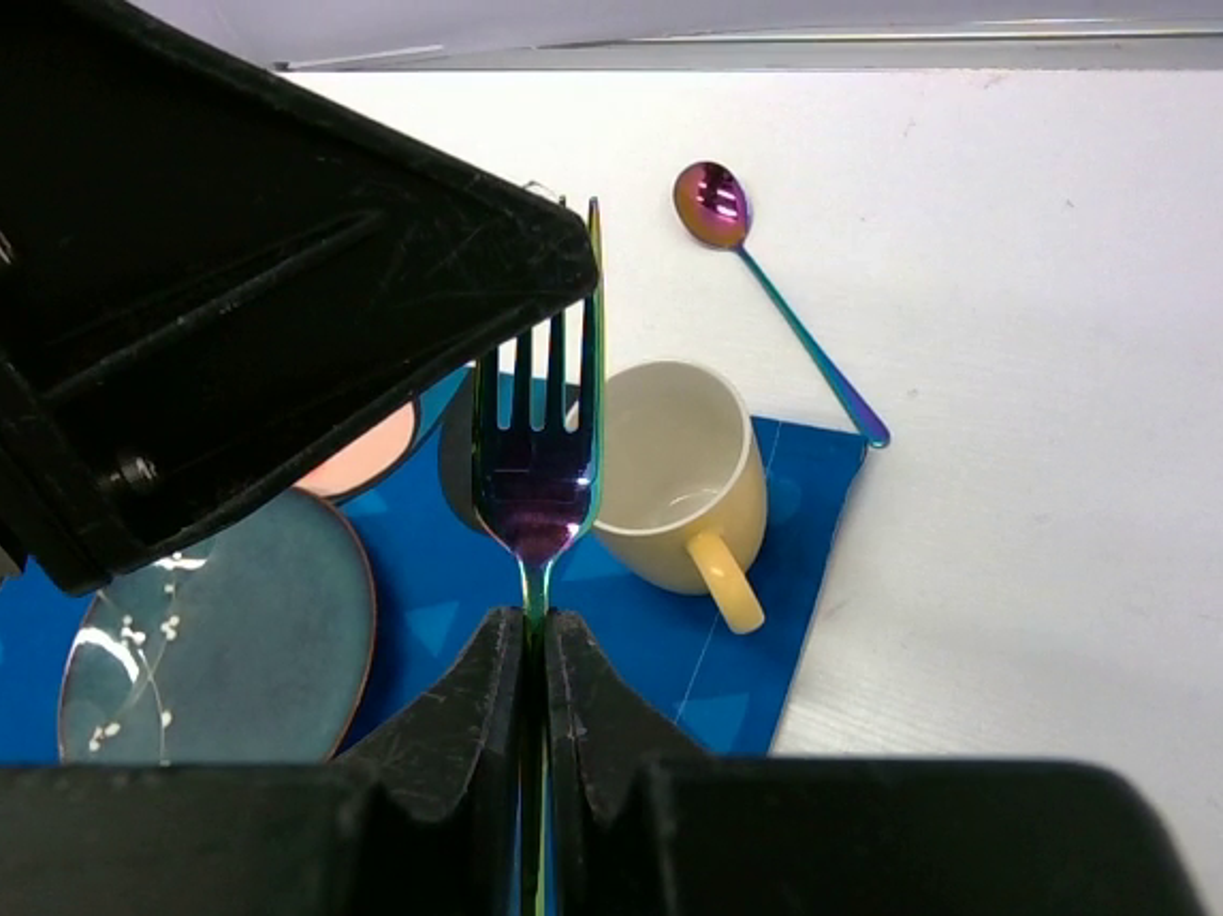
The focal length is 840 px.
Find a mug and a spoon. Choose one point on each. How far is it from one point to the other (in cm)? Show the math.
Mug: at (684, 481), depth ≈ 40.5 cm
Spoon: at (707, 193), depth ≈ 47.9 cm
Offset in the image plane ≈ 17.0 cm
Depth offset = 47.9 - 40.5 = 7.4 cm
Distance = √(offset in the image plane² + depth offset²) = √(17.0² + 7.4²) = 18.5 cm
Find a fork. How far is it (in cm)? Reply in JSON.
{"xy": [536, 475], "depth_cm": 14.7}
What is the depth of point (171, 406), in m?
0.111
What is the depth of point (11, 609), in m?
0.578
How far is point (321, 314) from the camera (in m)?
0.114
